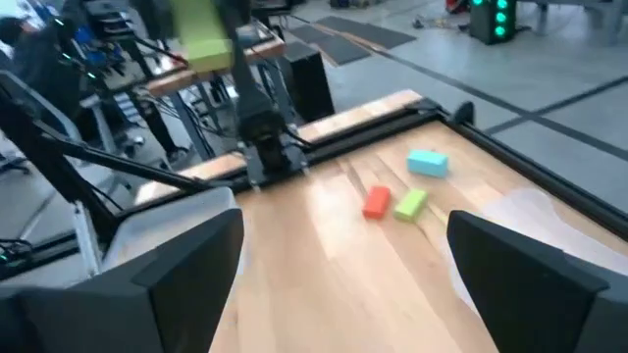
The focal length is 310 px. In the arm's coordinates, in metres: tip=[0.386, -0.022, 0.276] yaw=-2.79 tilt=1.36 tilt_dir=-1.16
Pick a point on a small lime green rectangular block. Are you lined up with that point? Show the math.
Small lime green rectangular block: at (408, 206)
Where the gripper would land if it went straight down: below the image
Offset right in the image ≈ 0.069 m
Offset up in the image ≈ 0.298 m
Image right, in the arm's axes = (cos(yaw), sin(yaw)) = (cos(-2.79), sin(-2.79)) = (-0.939, -0.344)
Image up, in the arm's axes = (-sin(yaw), cos(yaw)) = (0.344, -0.939)
Move = offset right × image right + offset up × image up = 0.069 × (-0.939, -0.344) + 0.298 × (0.344, -0.939) = (0.038, -0.304) m
New position = tip + move = (0.386, -0.022) + (0.038, -0.304) = (0.424, -0.326) m
Distance to move = √(0.038² + (-0.304)²) = 0.306 m
Lined up (within 0.02 m)? 0.306 ≥ 0.02, so no
